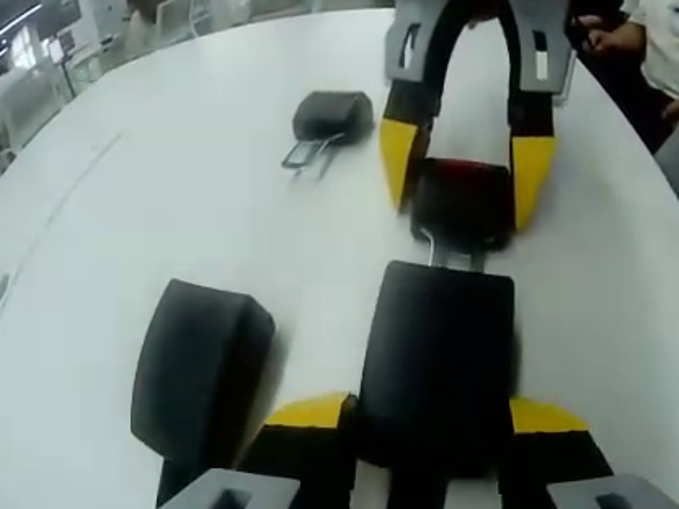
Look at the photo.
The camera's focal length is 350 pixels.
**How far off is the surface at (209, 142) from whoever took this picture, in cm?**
It's 29.0 cm away.

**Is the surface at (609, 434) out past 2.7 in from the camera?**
yes

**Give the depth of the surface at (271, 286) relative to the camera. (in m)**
Approximately 0.177 m.

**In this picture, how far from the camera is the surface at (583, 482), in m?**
I'd estimate 0.049 m.

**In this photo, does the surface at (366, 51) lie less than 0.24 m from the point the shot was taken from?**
no

